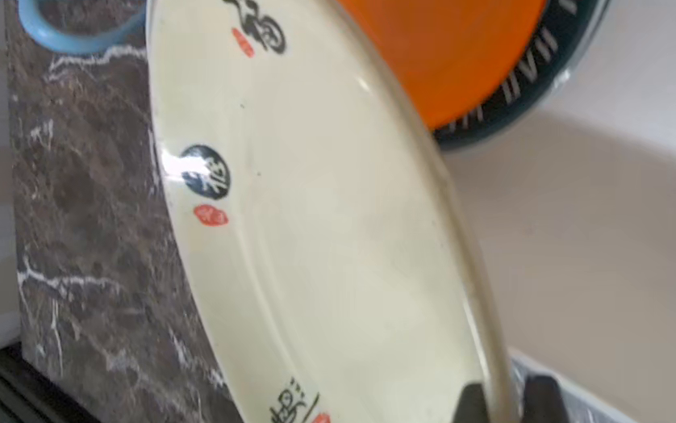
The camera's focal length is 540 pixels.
<question>checking depth order, pixel (606, 357) or pixel (225, 224) nearer the camera?</question>
<answer>pixel (606, 357)</answer>
<question>How far into the scene is pixel (644, 139), counting from the camera? (in cm)</question>
<answer>19.2</answer>
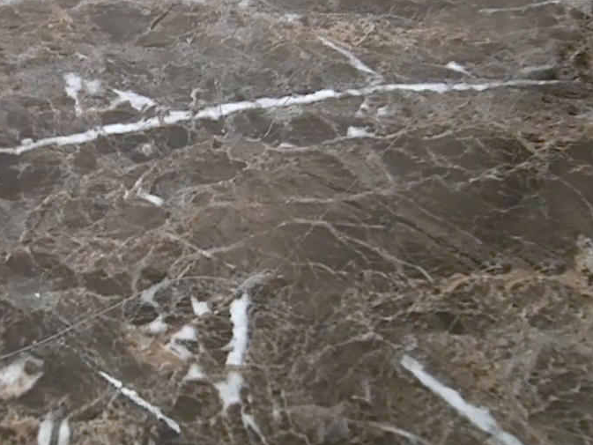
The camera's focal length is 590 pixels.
<question>checking depth order, pixel (456, 418) or pixel (422, 233) nearer the camera?</question>
<answer>pixel (456, 418)</answer>
<question>How far into the scene is pixel (250, 345), counting from the camera? (in cm)</question>
<answer>19.0</answer>
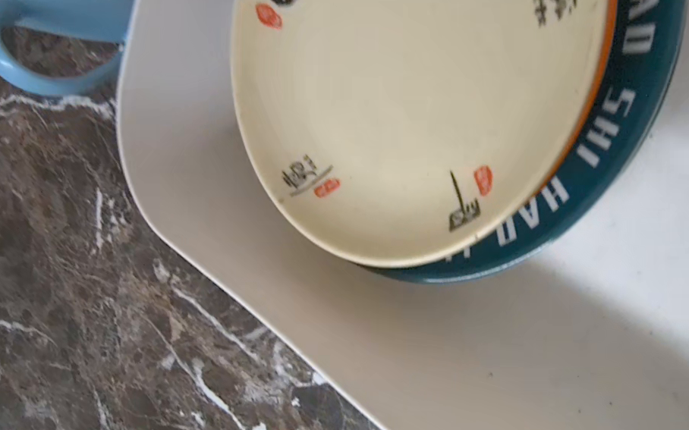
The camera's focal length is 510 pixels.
<question>checking depth order, pixel (22, 403) or pixel (438, 185) nearer the camera?</question>
<answer>pixel (438, 185)</answer>
<question>How far into the scene is pixel (363, 233), counting from the camera? (in cm)</question>
<answer>20.0</answer>
